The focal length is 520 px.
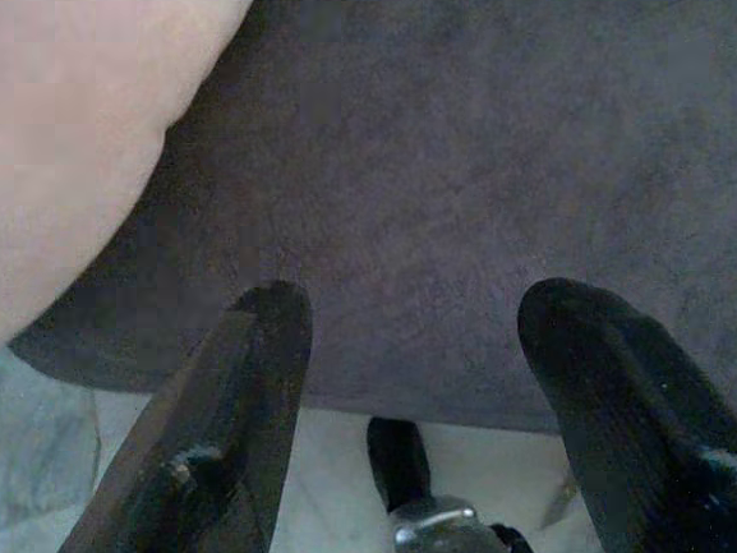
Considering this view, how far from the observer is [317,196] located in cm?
25.5

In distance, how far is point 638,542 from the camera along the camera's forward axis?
0.07 m

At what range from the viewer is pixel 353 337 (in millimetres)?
266

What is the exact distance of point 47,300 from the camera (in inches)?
7.14

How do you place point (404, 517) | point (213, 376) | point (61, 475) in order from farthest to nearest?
point (61, 475) → point (404, 517) → point (213, 376)

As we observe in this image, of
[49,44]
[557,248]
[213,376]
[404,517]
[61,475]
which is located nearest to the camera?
[213,376]

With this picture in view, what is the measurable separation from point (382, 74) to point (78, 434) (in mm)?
681

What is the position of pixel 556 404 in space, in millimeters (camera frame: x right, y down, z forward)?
(33, 23, 90)

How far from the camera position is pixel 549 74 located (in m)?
0.24

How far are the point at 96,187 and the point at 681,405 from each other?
0.17 metres

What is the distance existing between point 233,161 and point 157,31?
97mm

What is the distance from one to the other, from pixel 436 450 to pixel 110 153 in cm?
60.7

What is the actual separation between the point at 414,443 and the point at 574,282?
0.62 m

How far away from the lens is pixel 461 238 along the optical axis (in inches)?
9.84

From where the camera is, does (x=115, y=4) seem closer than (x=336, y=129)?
Yes

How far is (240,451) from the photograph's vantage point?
6.1 centimetres

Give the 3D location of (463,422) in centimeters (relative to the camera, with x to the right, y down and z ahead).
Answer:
(5.4, 8.4, 29.7)

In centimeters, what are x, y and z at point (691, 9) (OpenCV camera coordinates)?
(16.0, -13.3, 24.7)

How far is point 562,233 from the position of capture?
24.6 cm

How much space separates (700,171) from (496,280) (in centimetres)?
11.2

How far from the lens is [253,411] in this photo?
0.211ft
